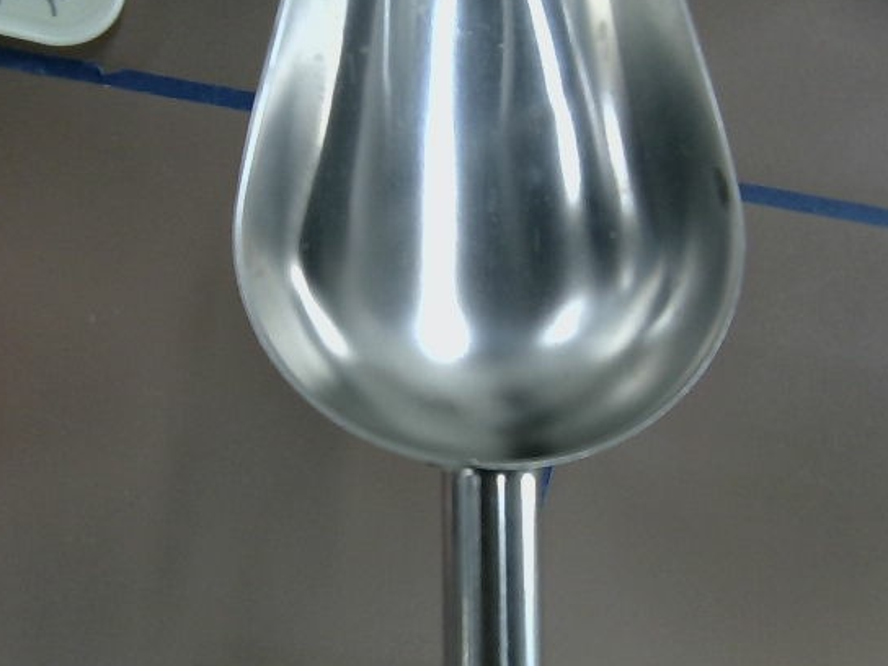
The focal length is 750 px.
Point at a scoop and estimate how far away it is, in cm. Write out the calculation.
Pixel: (492, 224)
Endpoints: (244, 300), (735, 300)
Span in pixels = 735 - 244 = 491 px
True span: about 8.9 cm
Distance from the camera = focal length * true span / span in pixels = 750 * 8.9 / 491 = 13.6 cm
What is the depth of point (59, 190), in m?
0.383
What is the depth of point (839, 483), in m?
0.452
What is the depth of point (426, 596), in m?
0.455
